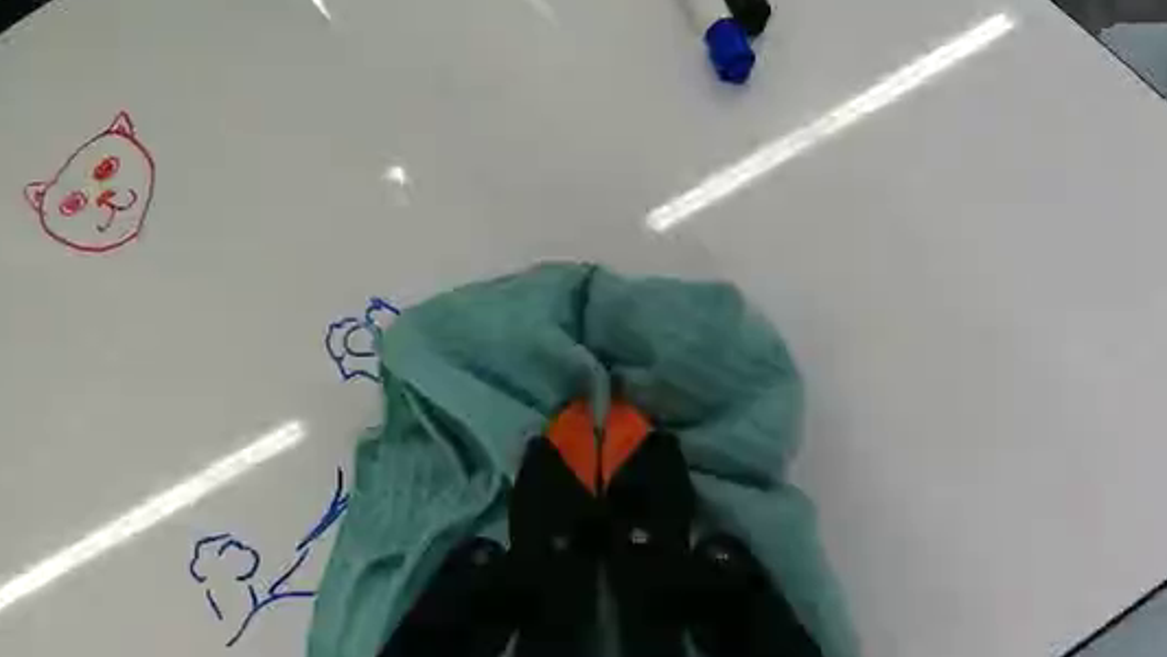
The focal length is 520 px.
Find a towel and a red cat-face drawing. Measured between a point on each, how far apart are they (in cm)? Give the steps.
Towel: pixel (721, 362), depth ≈ 17.8 cm
Red cat-face drawing: pixel (97, 193), depth ≈ 29.3 cm
Difference across the image ≈ 34.0 cm
Depth difference = 29.3 - 17.8 = 11.5 cm
Total distance = √(difference across the image² + depth difference²) = √(34.0² + 11.5²) = 35.9 cm
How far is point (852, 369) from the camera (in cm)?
21.4
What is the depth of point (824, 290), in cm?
22.4
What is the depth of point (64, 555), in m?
0.23
